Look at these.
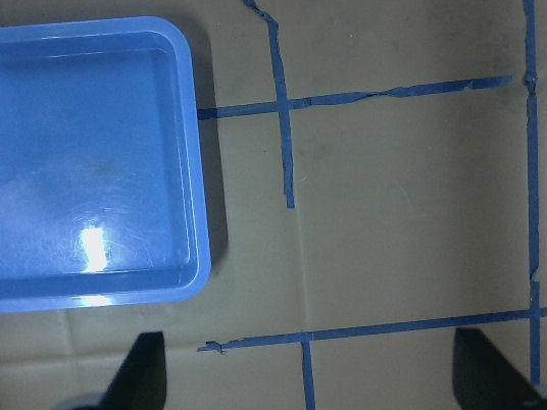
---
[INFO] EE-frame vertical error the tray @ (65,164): up: 28 mm
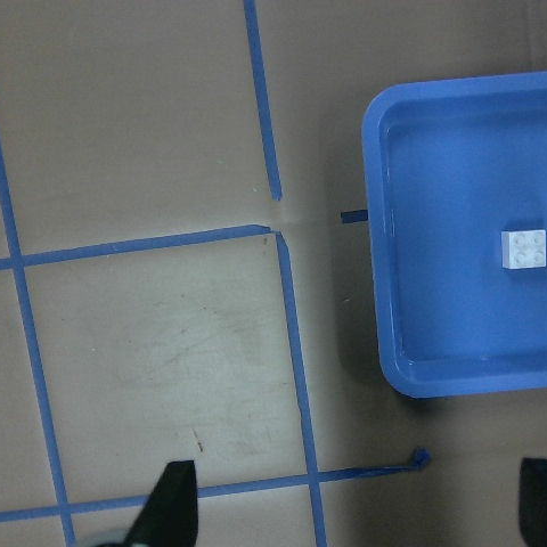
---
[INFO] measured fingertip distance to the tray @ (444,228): 346 mm
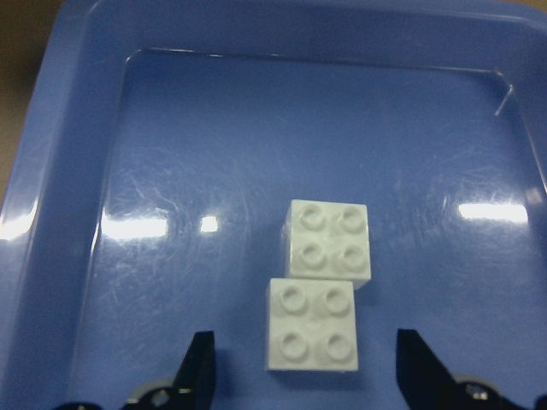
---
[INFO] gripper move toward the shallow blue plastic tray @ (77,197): left: 93 mm, up: 60 mm, forward: 10 mm
